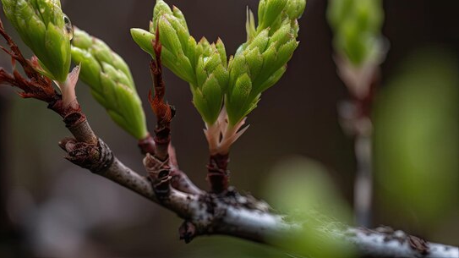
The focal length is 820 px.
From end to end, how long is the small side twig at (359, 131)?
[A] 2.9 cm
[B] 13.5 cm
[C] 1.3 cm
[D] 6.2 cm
A
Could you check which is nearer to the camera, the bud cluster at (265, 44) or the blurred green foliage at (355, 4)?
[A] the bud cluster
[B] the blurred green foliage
A
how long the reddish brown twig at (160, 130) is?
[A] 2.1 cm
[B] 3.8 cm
A
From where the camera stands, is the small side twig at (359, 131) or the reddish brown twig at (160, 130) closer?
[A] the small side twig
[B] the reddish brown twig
B
